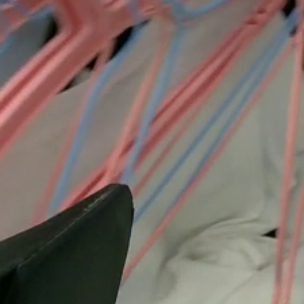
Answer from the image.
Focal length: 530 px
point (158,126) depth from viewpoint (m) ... 0.393
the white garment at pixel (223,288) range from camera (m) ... 0.520
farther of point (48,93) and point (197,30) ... point (197,30)
